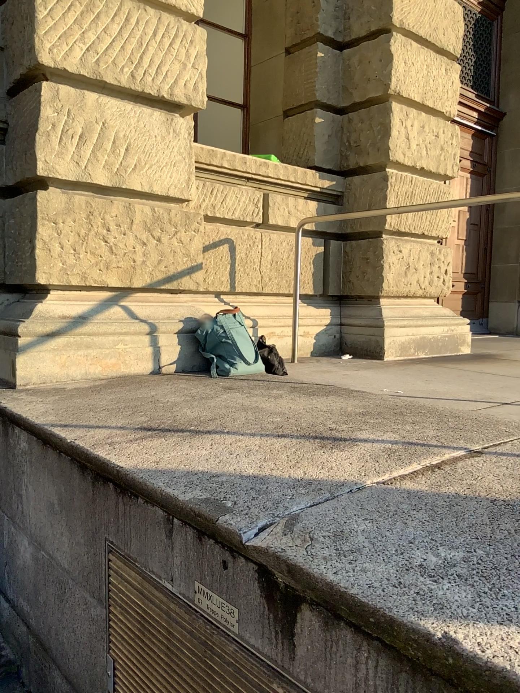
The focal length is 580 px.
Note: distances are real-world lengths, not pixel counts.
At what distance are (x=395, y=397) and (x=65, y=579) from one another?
1.49 m

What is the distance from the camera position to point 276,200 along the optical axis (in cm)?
432

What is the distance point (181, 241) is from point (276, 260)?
1.21m

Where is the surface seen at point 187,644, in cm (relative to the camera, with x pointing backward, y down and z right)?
(-152, 81, -19)

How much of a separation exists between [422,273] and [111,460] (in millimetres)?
3743

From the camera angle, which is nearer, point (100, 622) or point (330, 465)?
point (330, 465)

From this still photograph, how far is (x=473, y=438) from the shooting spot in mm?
1738

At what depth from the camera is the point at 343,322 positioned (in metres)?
4.65

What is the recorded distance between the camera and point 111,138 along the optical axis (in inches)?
116

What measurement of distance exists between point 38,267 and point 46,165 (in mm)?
486

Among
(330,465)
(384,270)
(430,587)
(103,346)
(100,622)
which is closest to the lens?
(430,587)

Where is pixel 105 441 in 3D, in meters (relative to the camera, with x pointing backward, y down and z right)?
(-1.72, 0.31, -0.46)

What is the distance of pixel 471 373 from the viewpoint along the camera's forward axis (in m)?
3.42

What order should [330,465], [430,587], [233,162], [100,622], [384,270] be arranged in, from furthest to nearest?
[384,270] → [233,162] → [100,622] → [330,465] → [430,587]

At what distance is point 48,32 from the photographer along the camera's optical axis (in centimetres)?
266

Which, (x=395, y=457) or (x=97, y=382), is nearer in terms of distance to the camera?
(x=395, y=457)

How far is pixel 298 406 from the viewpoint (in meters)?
2.17

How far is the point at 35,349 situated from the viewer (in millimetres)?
2756

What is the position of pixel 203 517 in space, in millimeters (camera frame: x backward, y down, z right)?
(-1235, 382, -120)

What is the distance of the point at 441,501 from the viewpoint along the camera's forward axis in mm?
1237

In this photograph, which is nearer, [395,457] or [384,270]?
[395,457]

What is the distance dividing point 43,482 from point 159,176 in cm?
169

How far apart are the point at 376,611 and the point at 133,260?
98.4 inches
